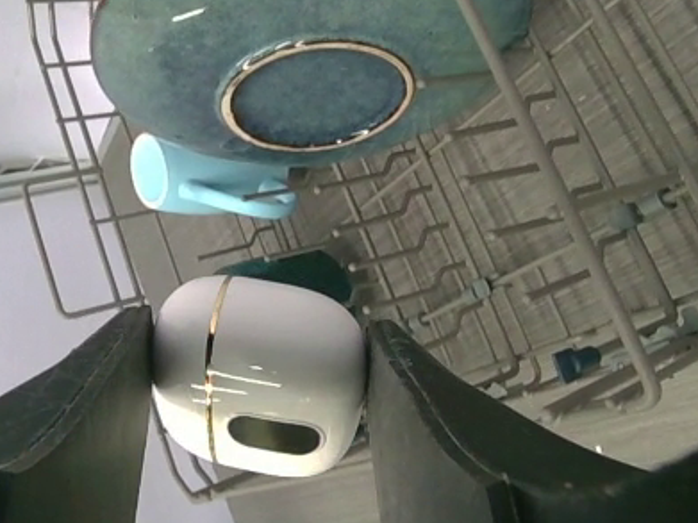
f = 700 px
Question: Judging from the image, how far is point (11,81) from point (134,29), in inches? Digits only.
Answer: 22.0

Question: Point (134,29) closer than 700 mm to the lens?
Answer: Yes

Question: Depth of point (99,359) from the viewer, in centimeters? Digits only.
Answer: 10.5

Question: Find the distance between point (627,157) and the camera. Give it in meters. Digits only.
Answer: 0.371

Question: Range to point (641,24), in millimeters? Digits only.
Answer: 348

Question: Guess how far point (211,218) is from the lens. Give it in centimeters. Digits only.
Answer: 73.0

